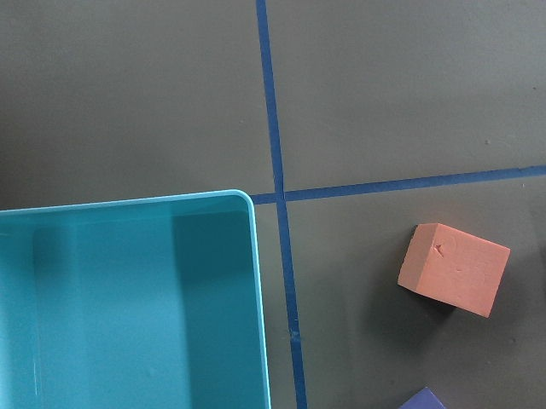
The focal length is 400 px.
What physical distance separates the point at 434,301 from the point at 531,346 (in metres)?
0.101

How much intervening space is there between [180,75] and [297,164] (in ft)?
0.490

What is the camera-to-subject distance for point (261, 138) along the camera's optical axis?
0.396m

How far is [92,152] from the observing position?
0.400 m

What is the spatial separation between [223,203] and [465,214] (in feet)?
0.770

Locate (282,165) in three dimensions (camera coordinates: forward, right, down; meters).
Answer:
(0.394, 0.009, -0.041)

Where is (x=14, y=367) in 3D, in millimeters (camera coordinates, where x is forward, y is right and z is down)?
(366, -241, 150)

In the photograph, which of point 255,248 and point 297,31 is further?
point 297,31

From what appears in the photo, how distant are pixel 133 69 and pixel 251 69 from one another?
0.393 ft

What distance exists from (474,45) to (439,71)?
0.143 feet

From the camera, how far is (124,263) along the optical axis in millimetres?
392

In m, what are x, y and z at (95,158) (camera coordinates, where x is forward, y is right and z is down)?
(0.399, -0.178, -0.049)

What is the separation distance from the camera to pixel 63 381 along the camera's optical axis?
0.387 metres

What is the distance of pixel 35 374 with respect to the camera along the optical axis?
0.387 m

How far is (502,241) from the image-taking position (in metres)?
0.385

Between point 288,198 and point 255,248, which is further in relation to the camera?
point 288,198

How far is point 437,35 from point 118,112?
0.330 meters

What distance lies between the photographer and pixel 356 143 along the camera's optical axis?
393mm

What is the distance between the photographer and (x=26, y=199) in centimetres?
39.9

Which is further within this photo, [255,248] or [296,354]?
[296,354]

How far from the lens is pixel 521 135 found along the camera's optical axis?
38.8cm
